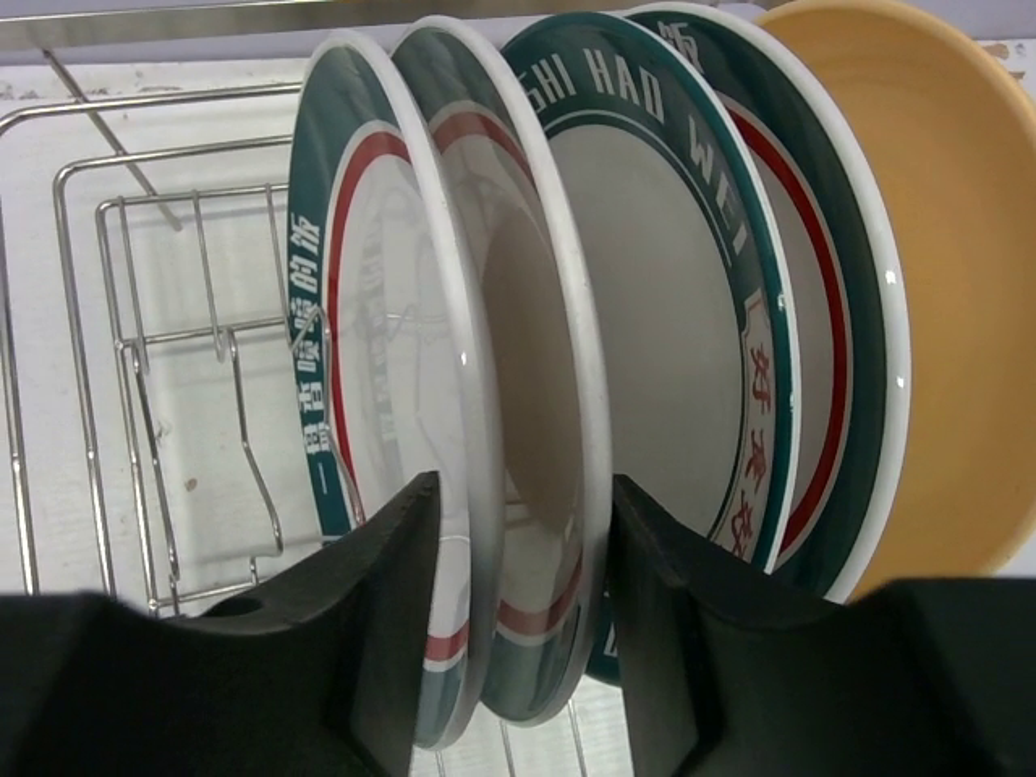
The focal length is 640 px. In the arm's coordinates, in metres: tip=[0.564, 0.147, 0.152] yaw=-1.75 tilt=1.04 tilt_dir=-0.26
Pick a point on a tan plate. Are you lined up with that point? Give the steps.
Tan plate: at (941, 120)
Going straight down, the gripper lands at: (510, 494)
Offset right in the picture ≈ 0.104 m
Offset up in the picture ≈ 0.090 m
Picture right, in the arm's axes = (cos(yaw), sin(yaw)) = (cos(-1.75), sin(-1.75)) = (-0.178, -0.984)
Picture up, in the arm's axes = (-sin(yaw), cos(yaw)) = (0.984, -0.178)
Move = offset right × picture right + offset up × picture up = 0.104 × (-0.178, -0.984) + 0.090 × (0.984, -0.178) = (0.070, -0.118) m
Goal = tip + move = (0.564, 0.147) + (0.070, -0.118) = (0.634, 0.029) m
Length of the move = √(0.070² + (-0.118)²) = 0.137 m
Lined up (within 0.02 m)? 0.137 ≥ 0.02, so no
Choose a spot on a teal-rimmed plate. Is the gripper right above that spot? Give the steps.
Teal-rimmed plate: at (670, 206)
Going straight down, the gripper lands at: (510, 494)
Offset right in the picture ≈ 0.038 m
Offset up in the picture ≈ 0.070 m
Picture right, in the arm's axes = (cos(yaw), sin(yaw)) = (cos(-1.75), sin(-1.75)) = (-0.178, -0.984)
Picture up, in the arm's axes = (-sin(yaw), cos(yaw)) = (0.984, -0.178)
Move = offset right × picture right + offset up × picture up = 0.038 × (-0.178, -0.984) + 0.070 × (0.984, -0.178) = (0.062, -0.050) m
Goal = tip + move = (0.564, 0.147) + (0.062, -0.050) = (0.626, 0.097) m
Length of the move = √(0.062² + (-0.050)²) = 0.080 m
Lined up (within 0.02 m)? 0.080 ≥ 0.02, so no
